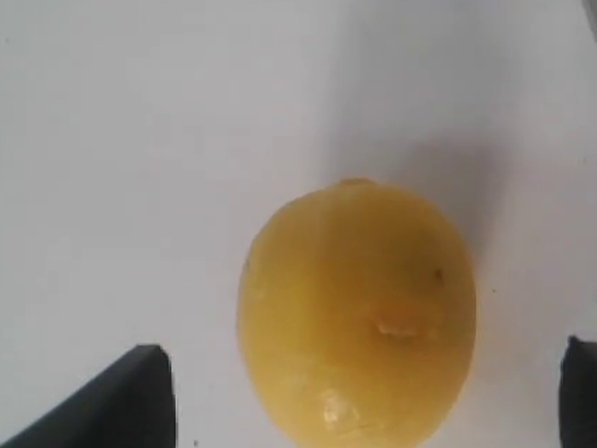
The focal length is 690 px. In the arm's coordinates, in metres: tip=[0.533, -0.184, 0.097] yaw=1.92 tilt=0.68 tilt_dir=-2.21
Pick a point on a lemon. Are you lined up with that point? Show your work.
Lemon: pixel (358, 319)
Going straight down, the gripper lands at: (432, 380)
Error right in the picture ≈ -0.012 m
Error up in the picture ≈ 0.013 m
Picture right, in the arm's axes = (cos(yaw), sin(yaw)) = (cos(1.92), sin(1.92)) = (-0.342, 0.940)
Picture up, in the arm's axes = (-sin(yaw), cos(yaw)) = (-0.940, -0.342)
Move = error right × picture right + error up × picture up = -0.012 × (-0.342, 0.940) + 0.013 × (-0.940, -0.342) = (-0.008, -0.016) m
Goal = tip + move = (0.533, -0.184) + (-0.008, -0.016) = (0.525, -0.200) m
Length of the move = √((-0.008)² + (-0.016)²) = 0.018 m
Lined up (within 0.02 m)? 0.018 < 0.02, so yes
